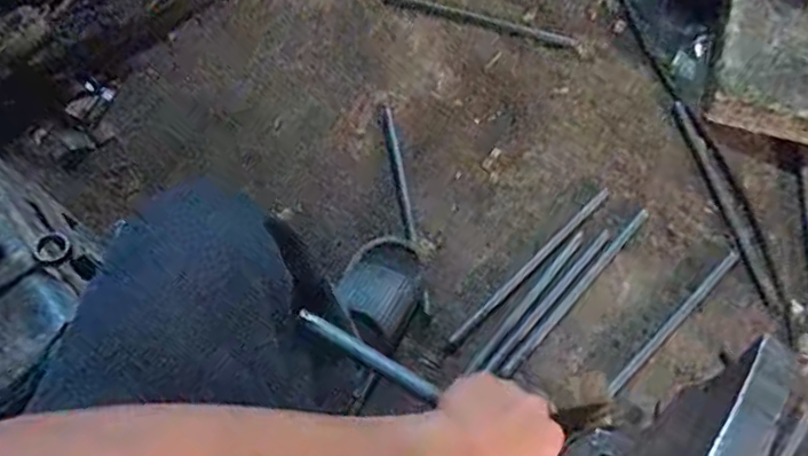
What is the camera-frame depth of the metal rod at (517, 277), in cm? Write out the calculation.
Edges: (447, 347), (607, 191)
True size across the line of sight ≈ 32.3 cm
Size in pixels = √((607 − 447)² + (347 − 191)²) = 223 px
Focal length ≈ 640 px
Distance from the camera = focal length × true size / size in pixels = 640 × 32.3 / 223 = 92.7 cm
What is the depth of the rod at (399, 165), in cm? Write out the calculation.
Edges: (385, 105), (412, 241)
True size across the line of sight ≈ 21.2 cm
Size in pixels = √((412 − 385)² + (241 − 105)²) = 139 px
Distance from the camera = focal length × true size / size in pixels = 640 × 21.2 / 139 = 97.6 cm
